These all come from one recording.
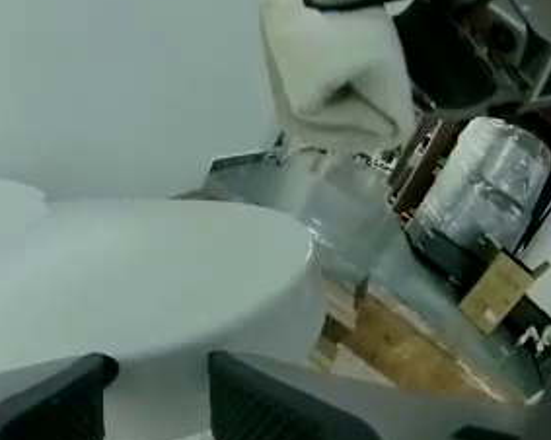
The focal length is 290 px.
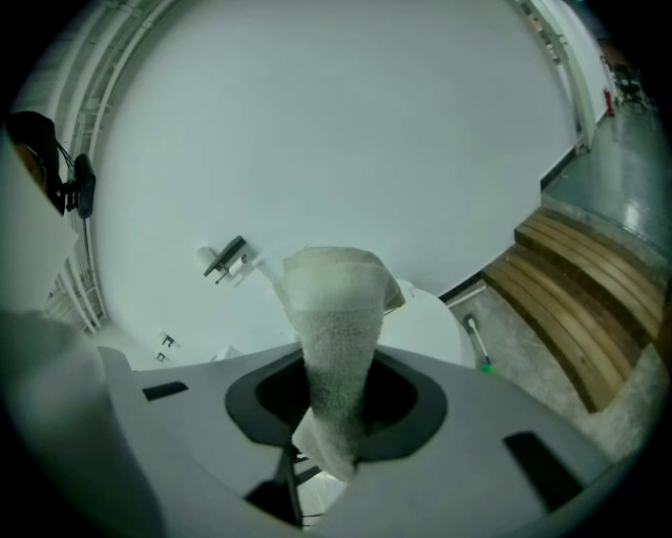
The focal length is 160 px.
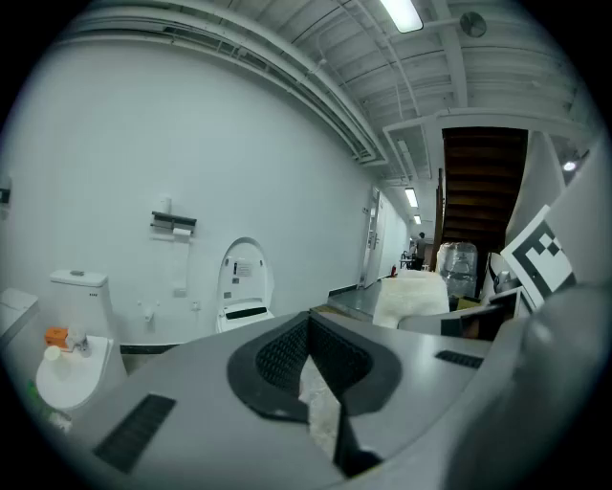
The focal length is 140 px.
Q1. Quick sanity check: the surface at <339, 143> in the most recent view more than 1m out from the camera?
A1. Yes.

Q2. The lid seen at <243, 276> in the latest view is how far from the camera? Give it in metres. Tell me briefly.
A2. Close to 0.960m.

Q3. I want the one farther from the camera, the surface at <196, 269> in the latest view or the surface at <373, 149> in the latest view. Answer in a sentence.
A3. I think the surface at <373, 149> in the latest view.

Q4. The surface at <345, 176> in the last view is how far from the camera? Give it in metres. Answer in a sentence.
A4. I'd say 1.993m.

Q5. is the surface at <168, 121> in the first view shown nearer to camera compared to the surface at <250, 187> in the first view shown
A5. Yes.

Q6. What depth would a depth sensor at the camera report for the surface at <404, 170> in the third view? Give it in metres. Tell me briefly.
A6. 2.167m from the camera.

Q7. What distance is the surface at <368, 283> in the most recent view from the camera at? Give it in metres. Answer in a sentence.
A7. I'd estimate 2.771m.

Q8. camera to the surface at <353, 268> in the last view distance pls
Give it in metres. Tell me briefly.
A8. 2.361m from the camera.

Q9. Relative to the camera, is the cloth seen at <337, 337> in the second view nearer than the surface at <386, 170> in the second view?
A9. Yes.

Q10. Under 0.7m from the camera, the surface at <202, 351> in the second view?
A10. No.

